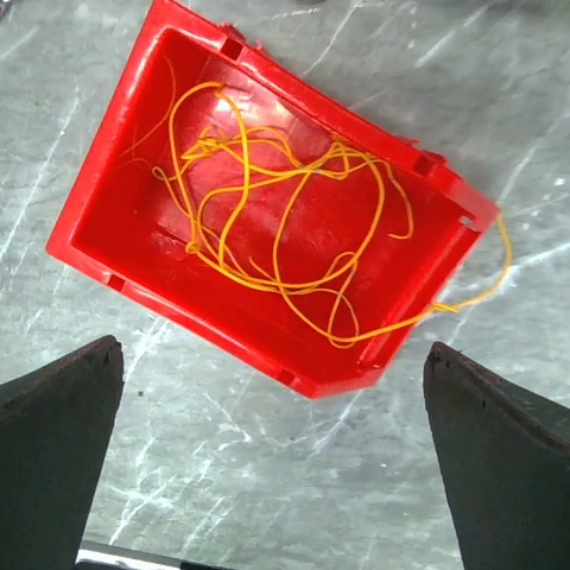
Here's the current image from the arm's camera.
Moving straight along its axis, the tool tip reaches the level of the red plastic bin at (122, 230) after 10.7 centimeters.
To center on the red plastic bin at (122, 230), the arm must translate left.
